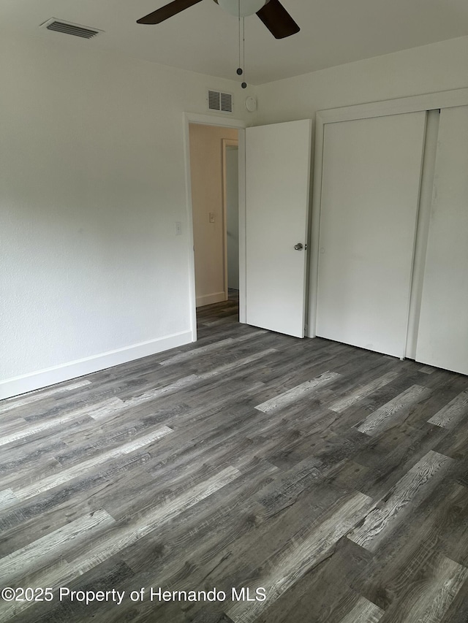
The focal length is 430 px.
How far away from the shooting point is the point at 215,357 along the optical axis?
404cm

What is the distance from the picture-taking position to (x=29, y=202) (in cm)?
317

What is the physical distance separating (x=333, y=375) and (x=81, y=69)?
313cm

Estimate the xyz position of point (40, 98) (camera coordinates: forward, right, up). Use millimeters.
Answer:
(3117, -1400, 1541)

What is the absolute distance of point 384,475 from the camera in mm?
2326

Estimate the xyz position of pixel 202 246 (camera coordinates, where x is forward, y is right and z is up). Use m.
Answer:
(5.82, -0.42, 0.88)

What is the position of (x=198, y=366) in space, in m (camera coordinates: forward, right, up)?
(3.84, -0.32, -0.49)

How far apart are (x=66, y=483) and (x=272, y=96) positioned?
4.04 meters

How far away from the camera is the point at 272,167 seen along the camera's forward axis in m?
4.38

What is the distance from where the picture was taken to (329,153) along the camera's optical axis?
160 inches

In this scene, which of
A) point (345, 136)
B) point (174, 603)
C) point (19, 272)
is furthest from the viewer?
point (345, 136)

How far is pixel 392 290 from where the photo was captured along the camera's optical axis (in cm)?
387

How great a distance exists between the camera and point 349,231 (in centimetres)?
407

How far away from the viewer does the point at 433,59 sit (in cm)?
331

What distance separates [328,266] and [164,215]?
66.1 inches

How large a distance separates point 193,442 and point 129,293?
1.72 meters

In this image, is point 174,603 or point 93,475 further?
point 93,475

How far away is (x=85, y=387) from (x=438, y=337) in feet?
9.67

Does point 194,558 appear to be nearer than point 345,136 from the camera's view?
Yes

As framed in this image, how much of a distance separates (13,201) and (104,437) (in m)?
1.80

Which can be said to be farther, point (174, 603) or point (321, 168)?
point (321, 168)

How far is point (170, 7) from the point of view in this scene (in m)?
2.03

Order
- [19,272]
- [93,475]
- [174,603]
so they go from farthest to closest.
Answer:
[19,272] > [93,475] > [174,603]
